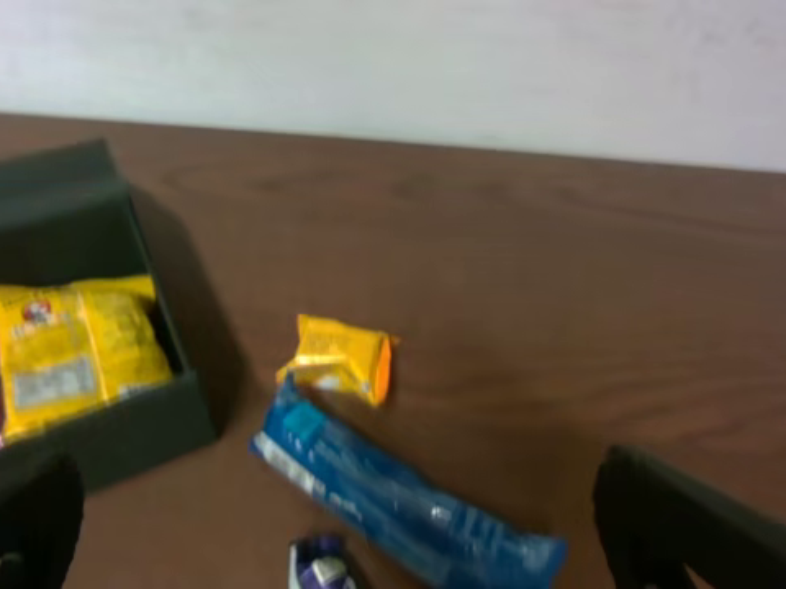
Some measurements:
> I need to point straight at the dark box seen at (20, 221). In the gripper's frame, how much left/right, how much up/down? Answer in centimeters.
21.9 centimeters to the left, 3.6 centimeters down.
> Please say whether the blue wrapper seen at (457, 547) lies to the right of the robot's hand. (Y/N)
Y.
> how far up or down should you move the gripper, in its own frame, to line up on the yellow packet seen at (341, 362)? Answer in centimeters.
11.4 centimeters down.
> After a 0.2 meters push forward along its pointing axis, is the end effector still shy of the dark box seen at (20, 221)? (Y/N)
Y.
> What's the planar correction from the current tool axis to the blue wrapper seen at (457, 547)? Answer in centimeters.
6.0 centimeters to the right, 15.2 centimeters down.
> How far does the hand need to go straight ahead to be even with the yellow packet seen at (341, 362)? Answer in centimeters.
22.4 centimeters.
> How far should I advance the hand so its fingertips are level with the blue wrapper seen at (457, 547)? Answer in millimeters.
114 millimeters.
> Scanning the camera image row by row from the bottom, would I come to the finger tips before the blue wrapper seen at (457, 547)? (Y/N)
N.
